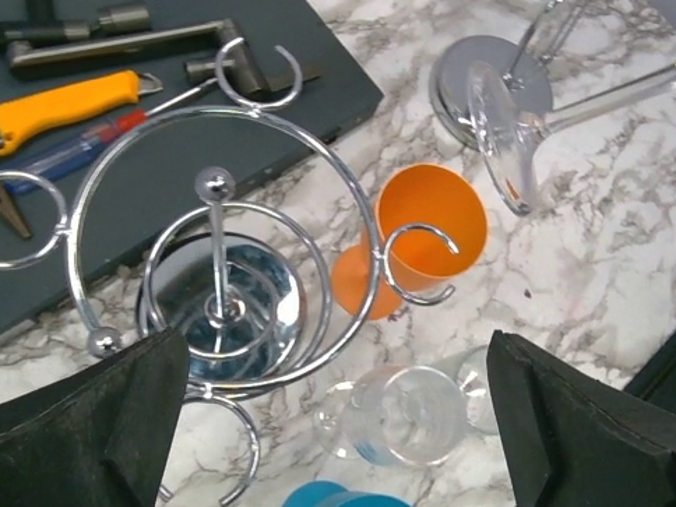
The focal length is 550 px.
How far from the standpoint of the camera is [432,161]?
58.9 cm

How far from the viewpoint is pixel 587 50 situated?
692mm

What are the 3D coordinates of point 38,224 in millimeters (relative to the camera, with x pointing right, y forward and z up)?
(-236, 440, 23)

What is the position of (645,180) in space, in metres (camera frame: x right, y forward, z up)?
(0.373, 0.648, 0.088)

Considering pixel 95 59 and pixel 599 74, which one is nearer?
pixel 95 59

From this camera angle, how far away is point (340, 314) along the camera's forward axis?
51.6 cm

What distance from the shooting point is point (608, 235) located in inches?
24.04

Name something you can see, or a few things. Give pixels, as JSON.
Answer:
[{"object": "rack", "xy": [210, 256]}]

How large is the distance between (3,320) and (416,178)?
1.066 ft

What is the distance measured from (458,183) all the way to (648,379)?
0.349 meters

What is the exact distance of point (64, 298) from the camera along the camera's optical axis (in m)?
0.447

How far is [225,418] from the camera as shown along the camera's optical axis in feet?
1.526

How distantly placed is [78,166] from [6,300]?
0.391 feet

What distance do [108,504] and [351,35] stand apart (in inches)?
23.38

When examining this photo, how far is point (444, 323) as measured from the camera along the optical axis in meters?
0.535

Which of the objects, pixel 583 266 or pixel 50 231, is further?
pixel 583 266

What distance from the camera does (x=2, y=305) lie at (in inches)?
16.39

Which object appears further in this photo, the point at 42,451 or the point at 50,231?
the point at 50,231
